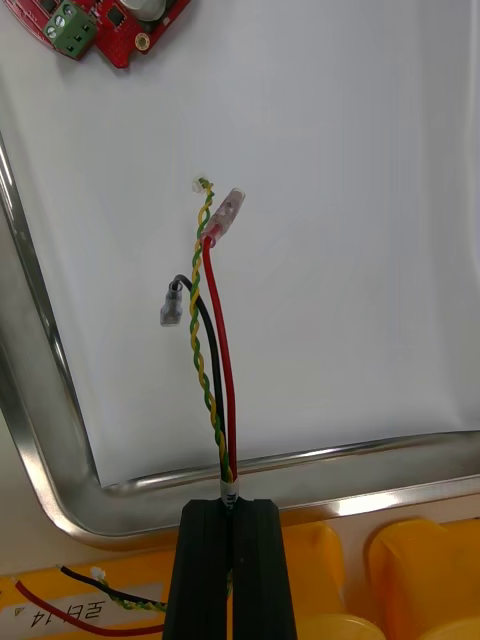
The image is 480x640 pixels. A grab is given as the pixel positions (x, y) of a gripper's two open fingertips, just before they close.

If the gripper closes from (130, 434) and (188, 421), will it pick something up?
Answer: No

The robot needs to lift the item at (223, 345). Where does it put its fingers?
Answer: [[148, 328], [278, 329]]

